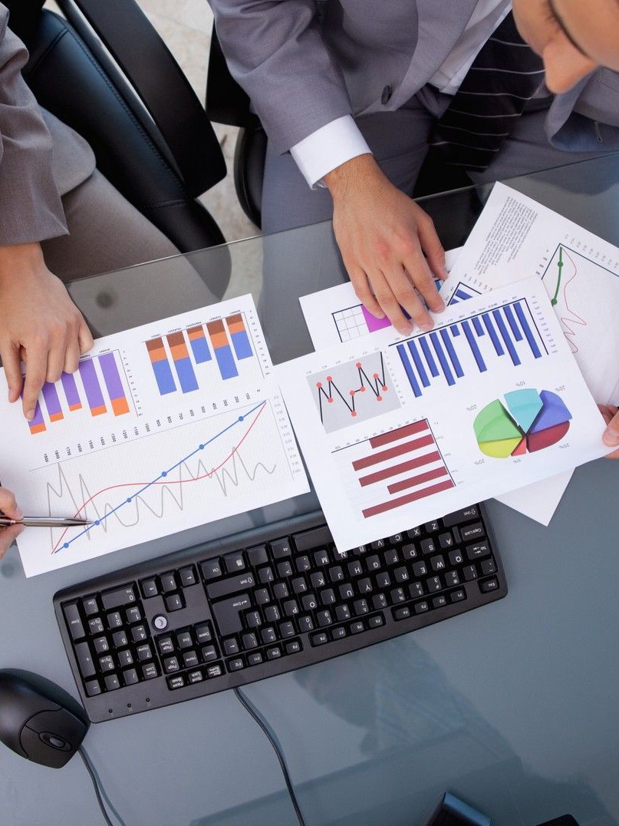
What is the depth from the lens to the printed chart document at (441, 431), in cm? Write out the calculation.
Edges: (303, 460), (576, 366)
Real span parallel to the image plane: about 30.7 cm
Span in the image = sqrt((576 - 303)^2 + (460 - 366)^2) = 289 px
Focal length: about 830 px
Depth = focal length * real span / span in the image = 830 * 30.7 / 289 = 88.2 cm
